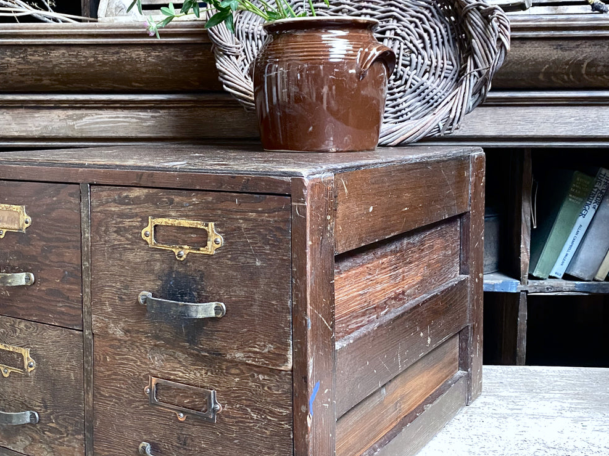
Find the true width of the brown glazed ceramic pot.
[A] 0.18 m
[B] 0.40 m
[A]
Is it the book near 556,217 or the brass label holder near 183,248 that's larger?
[A] the brass label holder
[B] the book
[B]
For the log: distance between the vintage wooden drawer unit near 211,322 and the brown glazed ceramic pot near 321,84?
[A] 0.97 m
[B] 0.49 m
[C] 0.35 m
[D] 0.69 m
[C]
Of the book near 556,217 and the vintage wooden drawer unit near 211,322, which is a longer way from the camera?
[A] the vintage wooden drawer unit
[B] the book
[B]
